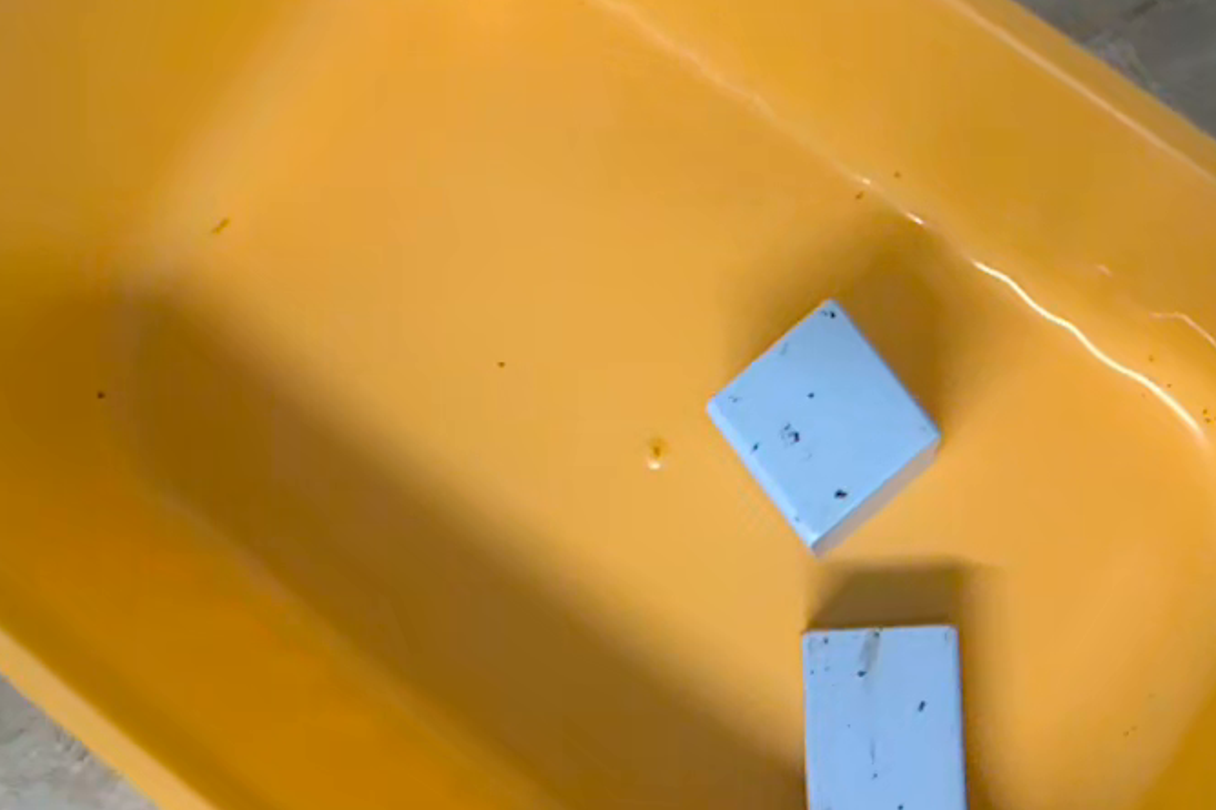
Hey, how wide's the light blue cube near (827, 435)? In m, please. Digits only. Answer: 0.028
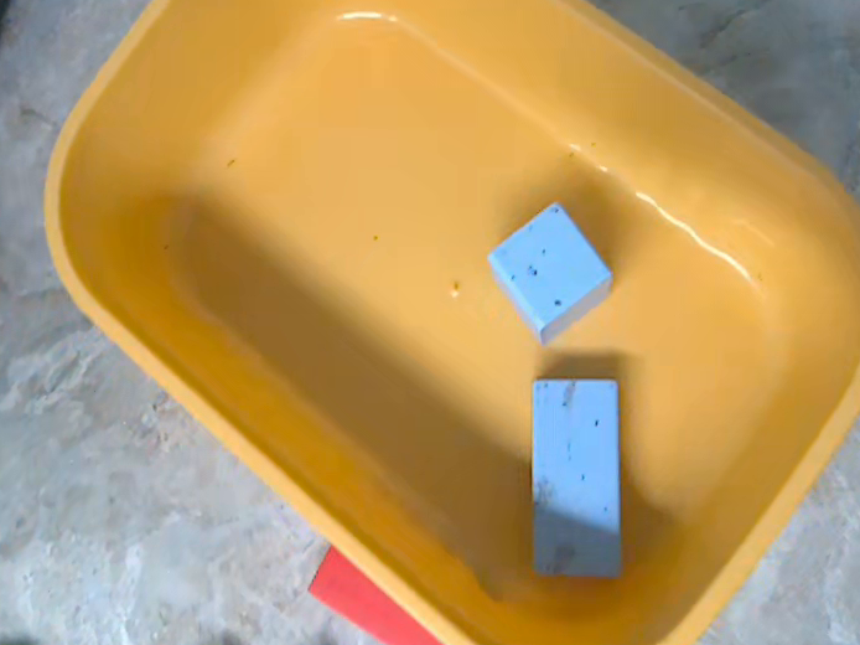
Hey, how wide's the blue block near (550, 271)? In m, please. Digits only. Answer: 0.030
